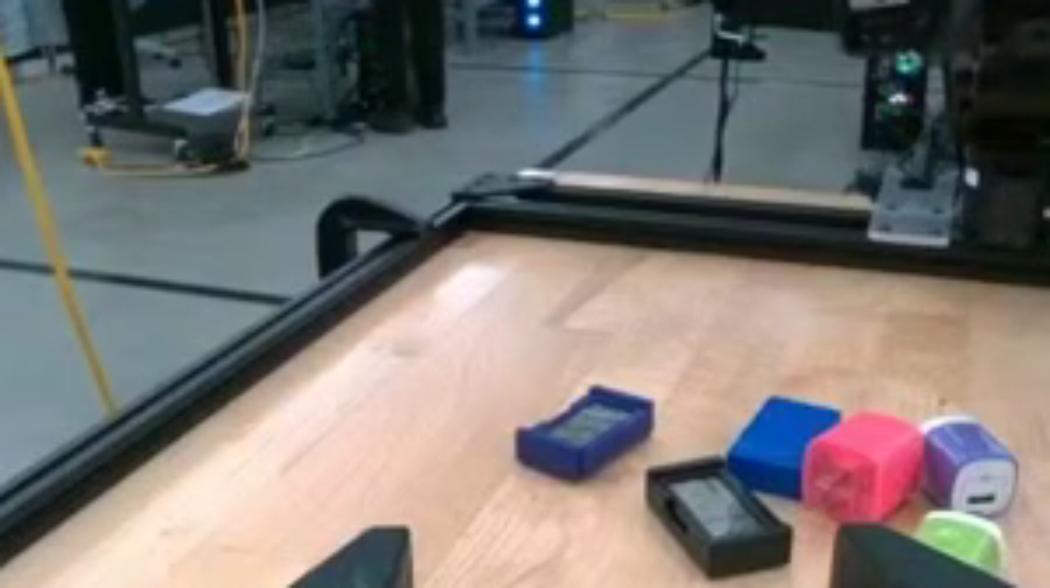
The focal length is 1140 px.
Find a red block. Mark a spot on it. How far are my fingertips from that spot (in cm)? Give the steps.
Where the fingertips would meet: pixel (618, 564), depth ≈ 11.0 cm
Red block: pixel (866, 456), depth ≈ 44.3 cm
Forward = object depth − fingertip depth = 44.3 − 11.0 = 33.3 cm
Right of the fingertips ≈ 12.8 cm
Down from the fingertips ≈ 1.6 cm
Distance = √(forward² + right² + down²) = √(33.3² + 12.8² + 1.6²) = 35.7 cm
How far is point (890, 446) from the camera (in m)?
0.450
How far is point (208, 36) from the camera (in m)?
4.668
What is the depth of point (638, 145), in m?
4.090
